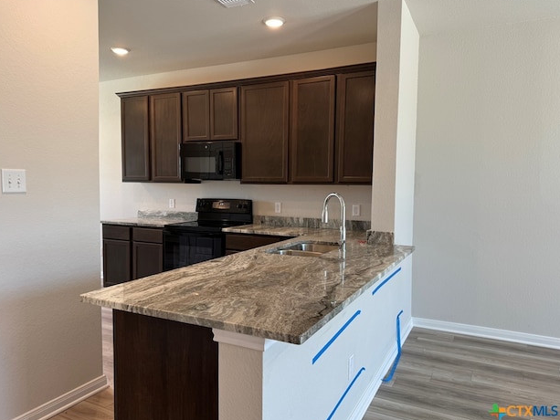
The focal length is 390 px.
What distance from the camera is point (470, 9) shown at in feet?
9.58

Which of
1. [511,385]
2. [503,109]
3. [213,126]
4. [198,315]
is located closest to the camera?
[198,315]

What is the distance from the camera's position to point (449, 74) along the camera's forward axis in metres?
3.43

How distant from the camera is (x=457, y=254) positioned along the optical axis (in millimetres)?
3495

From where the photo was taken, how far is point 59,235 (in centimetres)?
225

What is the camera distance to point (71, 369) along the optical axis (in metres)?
2.32

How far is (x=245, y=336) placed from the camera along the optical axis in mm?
1184

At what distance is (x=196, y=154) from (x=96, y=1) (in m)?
1.99

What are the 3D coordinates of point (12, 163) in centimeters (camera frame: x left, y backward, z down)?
(136, -200, -23)

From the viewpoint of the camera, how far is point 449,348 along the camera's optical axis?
3.16m

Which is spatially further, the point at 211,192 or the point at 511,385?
the point at 211,192

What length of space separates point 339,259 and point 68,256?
1.58 m

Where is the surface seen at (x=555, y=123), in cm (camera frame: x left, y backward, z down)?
(-219, -312, -68)

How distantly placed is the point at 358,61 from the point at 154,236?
273cm

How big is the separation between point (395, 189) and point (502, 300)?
1479 millimetres

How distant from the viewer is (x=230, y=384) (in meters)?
1.23

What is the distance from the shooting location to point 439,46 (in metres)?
3.45

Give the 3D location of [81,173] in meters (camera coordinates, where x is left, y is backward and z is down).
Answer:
(1.19, -2.35, -0.22)

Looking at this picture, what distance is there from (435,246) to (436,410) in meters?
1.63

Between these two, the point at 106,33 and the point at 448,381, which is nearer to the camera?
the point at 448,381

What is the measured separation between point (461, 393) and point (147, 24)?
3.64m

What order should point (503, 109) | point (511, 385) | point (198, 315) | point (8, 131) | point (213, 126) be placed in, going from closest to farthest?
1. point (198, 315)
2. point (8, 131)
3. point (511, 385)
4. point (503, 109)
5. point (213, 126)

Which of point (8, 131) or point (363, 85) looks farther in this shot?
point (363, 85)
